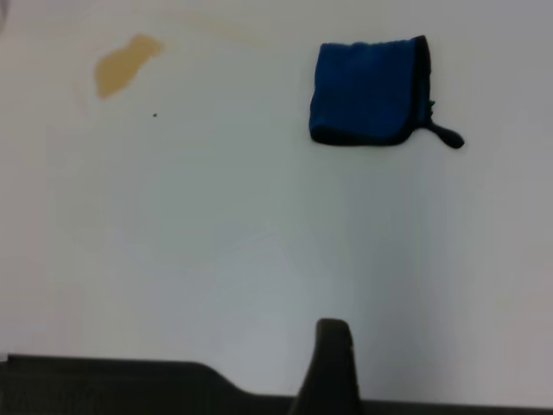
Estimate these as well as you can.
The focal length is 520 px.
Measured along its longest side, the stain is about 84 millimetres.
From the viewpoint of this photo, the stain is 582 millimetres away.
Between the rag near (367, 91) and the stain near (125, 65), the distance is 265 millimetres.
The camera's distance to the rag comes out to 541 millimetres.
